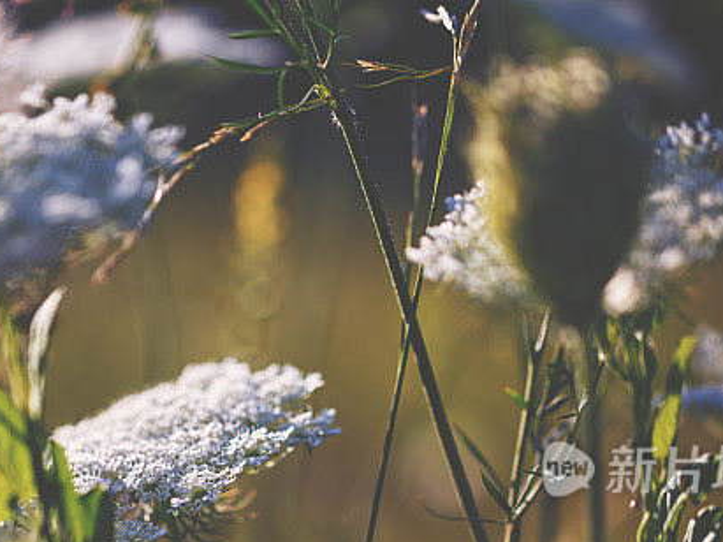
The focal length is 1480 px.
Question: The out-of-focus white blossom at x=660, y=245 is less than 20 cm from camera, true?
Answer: no

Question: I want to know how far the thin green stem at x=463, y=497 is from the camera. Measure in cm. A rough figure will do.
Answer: ~28 cm

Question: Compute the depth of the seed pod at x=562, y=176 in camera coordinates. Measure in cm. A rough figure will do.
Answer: ~27 cm

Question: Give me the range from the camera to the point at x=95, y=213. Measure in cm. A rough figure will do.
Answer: ~29 cm

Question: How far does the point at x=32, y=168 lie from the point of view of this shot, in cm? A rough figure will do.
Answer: ~30 cm

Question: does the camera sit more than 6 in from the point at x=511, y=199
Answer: yes

